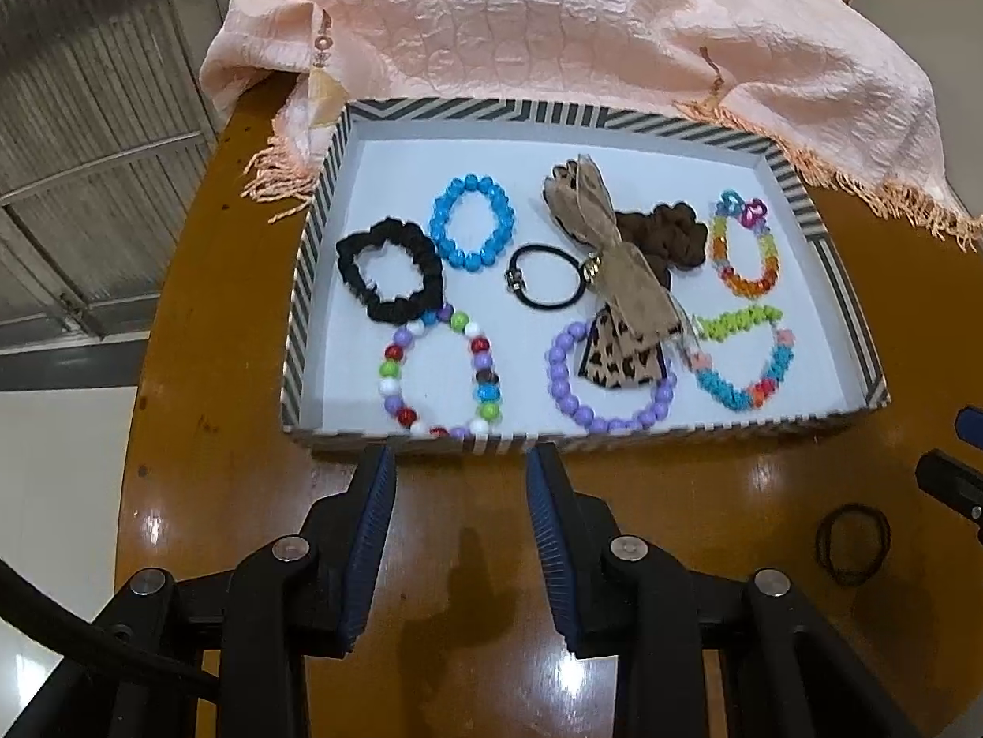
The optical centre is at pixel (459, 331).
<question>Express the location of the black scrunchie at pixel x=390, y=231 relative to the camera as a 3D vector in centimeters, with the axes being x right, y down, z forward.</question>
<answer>(-4.2, -5.8, 27.4)</answer>
